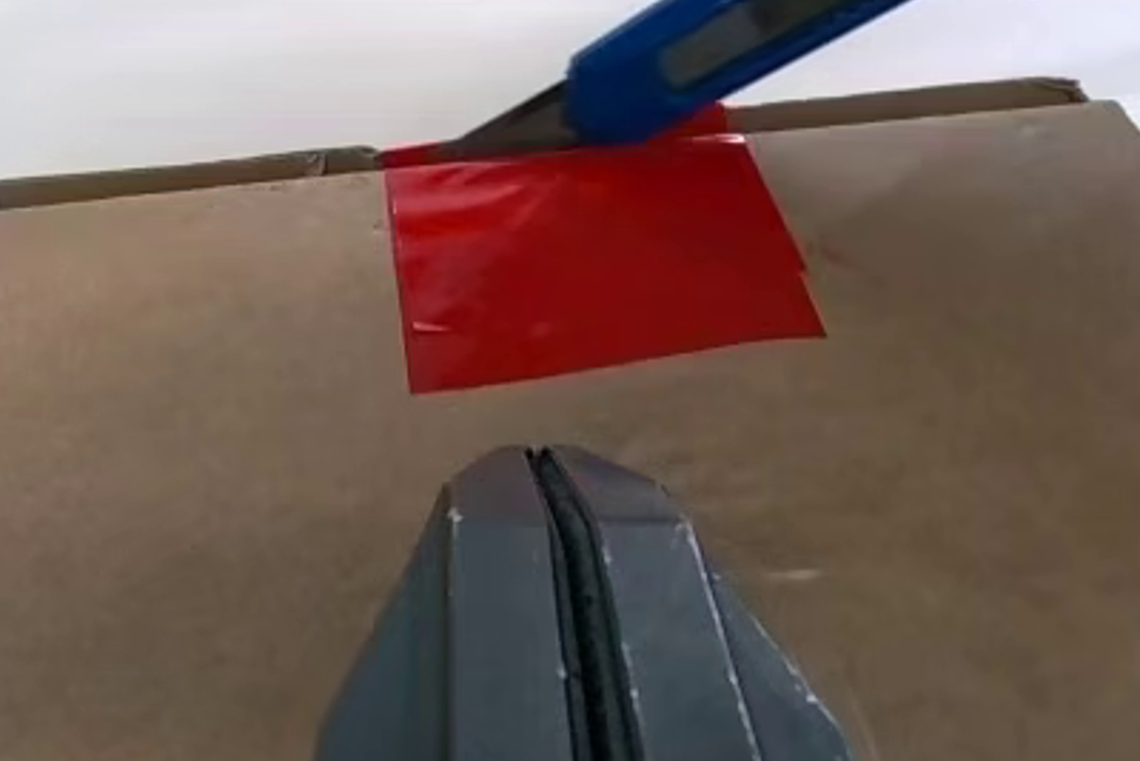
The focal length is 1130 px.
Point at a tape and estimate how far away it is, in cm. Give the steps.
Location: (591, 263)
Edges: (398, 283), (788, 231)
Apparent span = √((788 - 398)² + (283 - 231)²) = 393 px
Real span ≈ 4.6 cm
Depth = focal length · real span / apparent span = 1130 · 4.6 / 393 = 13.2 cm
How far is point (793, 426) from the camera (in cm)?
11.8
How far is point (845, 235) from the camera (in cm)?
13.3
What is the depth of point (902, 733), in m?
0.094
